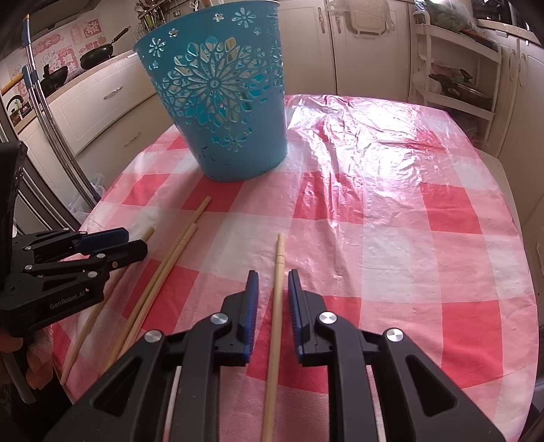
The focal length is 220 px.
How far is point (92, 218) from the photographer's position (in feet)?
0.742

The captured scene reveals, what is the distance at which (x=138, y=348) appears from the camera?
0.055 m

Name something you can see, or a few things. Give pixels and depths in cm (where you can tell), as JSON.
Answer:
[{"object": "red-checked tablecloth", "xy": [397, 186], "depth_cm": 16.4}, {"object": "black wok", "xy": [97, 54]}, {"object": "red-and-white checked plastic cloth", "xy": [397, 218], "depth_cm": 14.4}]

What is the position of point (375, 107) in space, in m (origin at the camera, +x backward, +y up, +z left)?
(-0.271, 0.174, -0.157)

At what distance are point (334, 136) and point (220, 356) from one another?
0.790 feet

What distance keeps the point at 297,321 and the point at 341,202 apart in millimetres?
111

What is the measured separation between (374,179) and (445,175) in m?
0.083

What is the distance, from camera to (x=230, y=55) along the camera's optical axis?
0.115 meters

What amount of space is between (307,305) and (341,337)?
0.082ft

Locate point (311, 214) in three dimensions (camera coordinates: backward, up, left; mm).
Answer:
(-163, 5, -30)

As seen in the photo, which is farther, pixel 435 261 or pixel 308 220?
pixel 308 220

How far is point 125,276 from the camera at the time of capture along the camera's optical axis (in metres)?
0.155

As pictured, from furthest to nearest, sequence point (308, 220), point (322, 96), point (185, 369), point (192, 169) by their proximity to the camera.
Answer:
point (322, 96) > point (192, 169) > point (308, 220) > point (185, 369)

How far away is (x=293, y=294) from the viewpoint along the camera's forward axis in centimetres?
10.0

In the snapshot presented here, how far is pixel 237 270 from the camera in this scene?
0.143 metres

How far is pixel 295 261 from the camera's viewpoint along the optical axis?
0.139 metres

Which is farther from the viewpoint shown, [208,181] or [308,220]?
[208,181]

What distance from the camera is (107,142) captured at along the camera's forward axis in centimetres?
88.6
